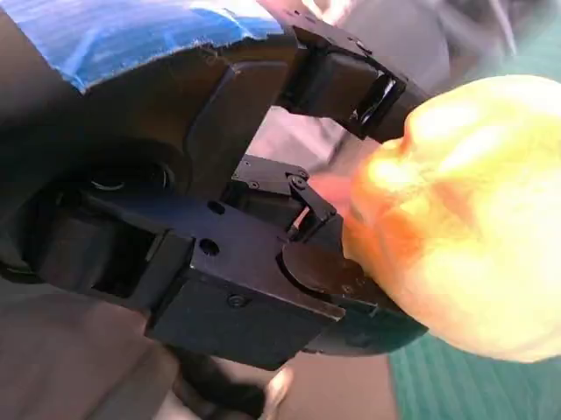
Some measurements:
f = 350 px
- How far from the camera would you say pixel x=40, y=108 is? (Unit: cm)
- 4.9 cm
- How far is pixel x=161, y=136 from where the picture was taken? (Unit: cm)
- 6.5 cm
- how far away is pixel x=182, y=79 from pixel x=124, y=138
(Unit: cm)
- 1.5 cm
